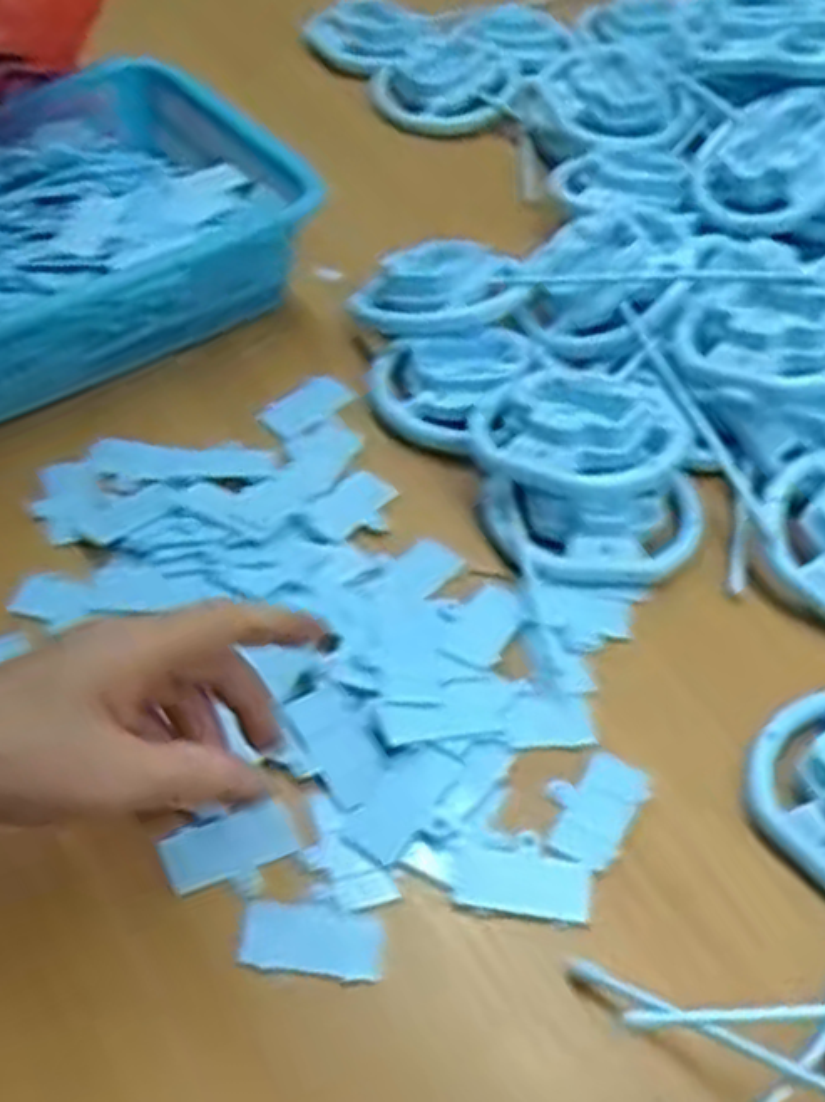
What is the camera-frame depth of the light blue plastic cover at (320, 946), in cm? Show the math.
Edges: (239, 931), (384, 950)
Real span parallel to the image plane ≈ 5.4 cm
Span in pixels = sqrt((384 - 239)^2 + (950 - 931)^2) = 146 px
Focal length ≈ 1240 px
Depth = focal length * real span / span in pixels = 1240 * 5.4 / 146 = 45.9 cm
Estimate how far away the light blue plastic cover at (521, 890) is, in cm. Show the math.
Edges: (450, 873), (591, 894)
Real span parallel to the image plane ≈ 5.4 cm
Span in pixels = sqrt((591 - 450)^2 + (894 - 873)^2) = 143 px
Depth = focal length * real span / span in pixels = 1240 * 5.4 / 143 = 46.8 cm
